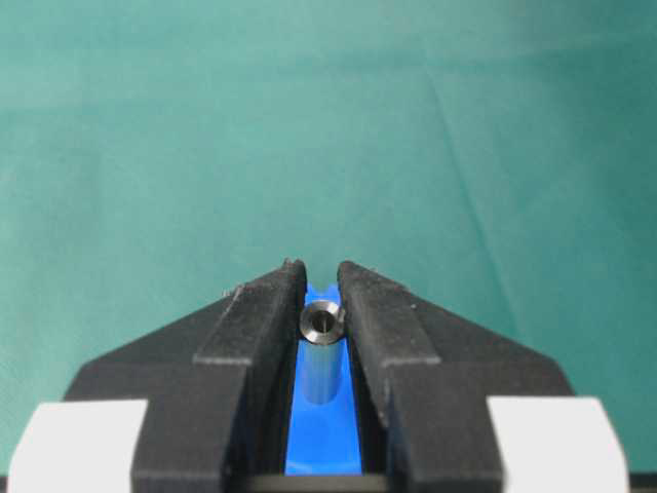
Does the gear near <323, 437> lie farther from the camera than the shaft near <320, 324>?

Yes

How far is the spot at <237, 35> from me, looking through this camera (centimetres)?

That's 35.1 cm.

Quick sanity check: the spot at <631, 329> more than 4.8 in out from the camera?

Yes

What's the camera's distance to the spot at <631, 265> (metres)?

0.293 m or so.

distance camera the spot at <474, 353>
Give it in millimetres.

91 mm.

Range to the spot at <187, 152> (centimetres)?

It's 31.2 cm away.

